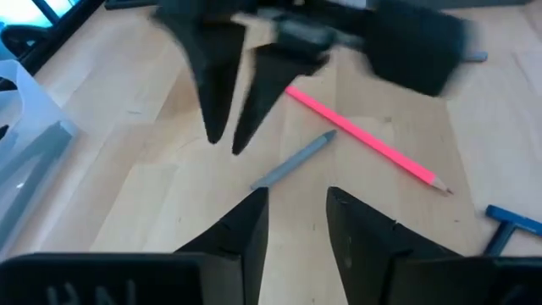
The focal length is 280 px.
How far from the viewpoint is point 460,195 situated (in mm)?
190

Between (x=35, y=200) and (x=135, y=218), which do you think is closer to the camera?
(x=135, y=218)

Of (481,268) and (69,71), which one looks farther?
(69,71)

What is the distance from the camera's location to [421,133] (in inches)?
8.85

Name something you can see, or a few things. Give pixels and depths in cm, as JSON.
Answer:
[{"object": "grey stick", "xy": [292, 161], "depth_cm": 23.0}]

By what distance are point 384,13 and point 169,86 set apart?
27.3 cm

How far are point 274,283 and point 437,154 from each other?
0.155 metres

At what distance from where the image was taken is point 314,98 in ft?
0.882

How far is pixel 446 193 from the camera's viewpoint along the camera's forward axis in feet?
0.631

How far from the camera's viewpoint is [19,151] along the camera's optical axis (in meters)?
0.238

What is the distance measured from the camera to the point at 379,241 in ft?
0.207

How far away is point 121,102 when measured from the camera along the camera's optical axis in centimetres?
32.0

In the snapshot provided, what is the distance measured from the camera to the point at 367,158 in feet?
0.721

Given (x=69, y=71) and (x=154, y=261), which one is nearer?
(x=154, y=261)

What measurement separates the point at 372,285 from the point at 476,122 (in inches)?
8.57

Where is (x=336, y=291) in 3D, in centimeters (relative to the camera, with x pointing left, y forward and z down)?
(-3.9, 16.9, 8.4)

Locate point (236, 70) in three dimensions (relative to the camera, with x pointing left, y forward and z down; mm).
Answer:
(21, 159, -49)

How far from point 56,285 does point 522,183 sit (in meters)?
0.252
